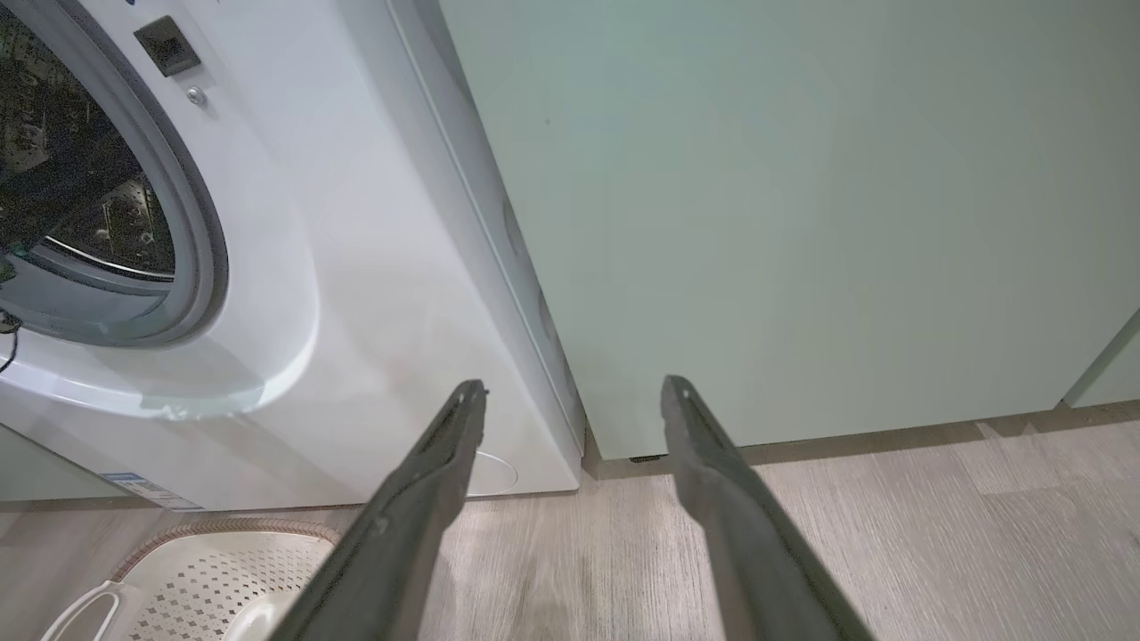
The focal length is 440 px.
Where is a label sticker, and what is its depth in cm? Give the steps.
Pixel: (125, 479)
Endpoints: (113, 472), (188, 510)
Size in the image = sqrt((188 - 113)**2 + (510 - 472)**2) = 84 px
Real size ~ 10.9 cm
Distance from the camera = focal length * real size / size in the image = 440 * 10.9 / 84 = 57.1 cm
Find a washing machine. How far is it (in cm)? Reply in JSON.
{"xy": [267, 272], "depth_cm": 29.4}
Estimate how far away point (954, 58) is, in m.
0.180
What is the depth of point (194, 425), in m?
0.416
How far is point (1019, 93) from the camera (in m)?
0.190
